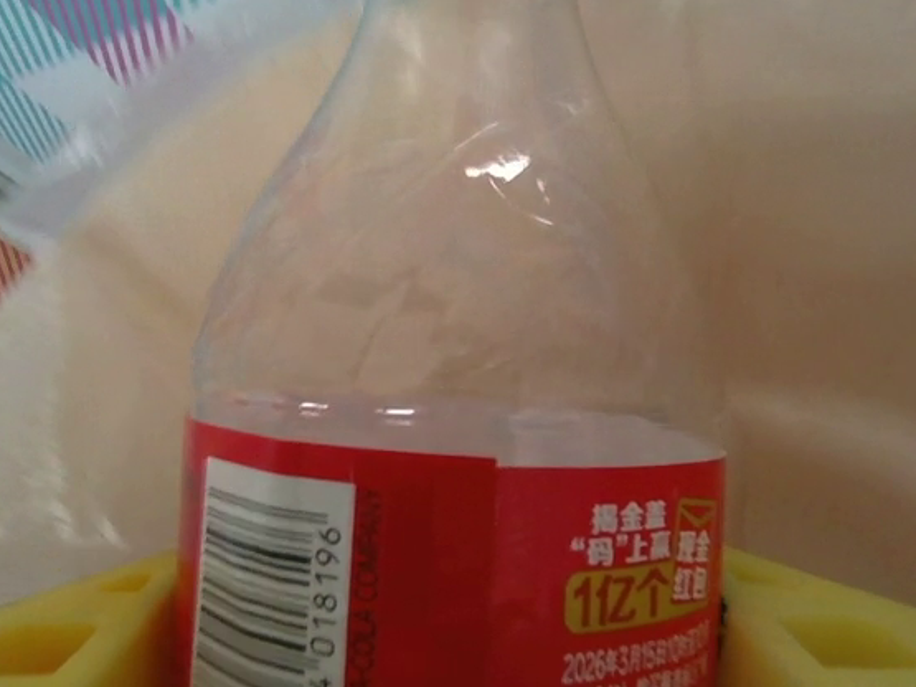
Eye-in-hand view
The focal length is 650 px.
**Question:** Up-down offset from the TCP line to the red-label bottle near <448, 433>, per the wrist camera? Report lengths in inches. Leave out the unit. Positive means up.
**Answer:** +1.5

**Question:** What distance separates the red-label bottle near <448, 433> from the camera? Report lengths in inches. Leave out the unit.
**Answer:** 2.4

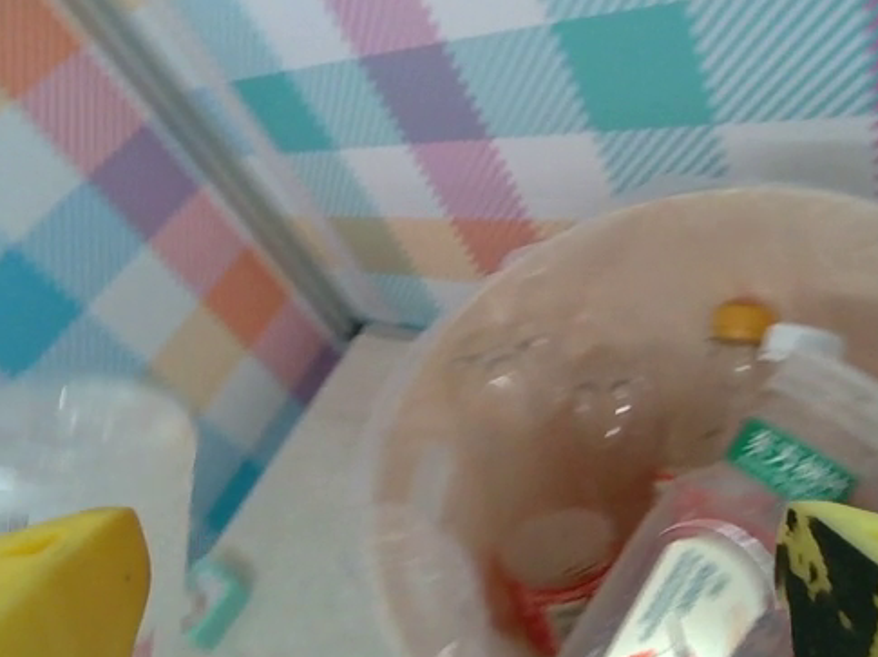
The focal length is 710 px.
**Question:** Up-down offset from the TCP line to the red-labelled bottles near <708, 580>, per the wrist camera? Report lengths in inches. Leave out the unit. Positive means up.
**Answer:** -4.5

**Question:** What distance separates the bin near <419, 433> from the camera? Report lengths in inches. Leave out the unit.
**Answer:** 13.2

